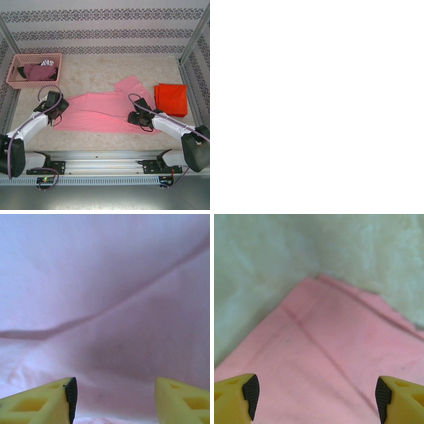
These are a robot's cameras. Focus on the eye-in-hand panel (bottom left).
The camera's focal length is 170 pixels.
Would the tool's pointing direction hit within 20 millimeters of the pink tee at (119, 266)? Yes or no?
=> no
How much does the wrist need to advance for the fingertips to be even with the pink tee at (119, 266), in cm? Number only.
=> 4.7
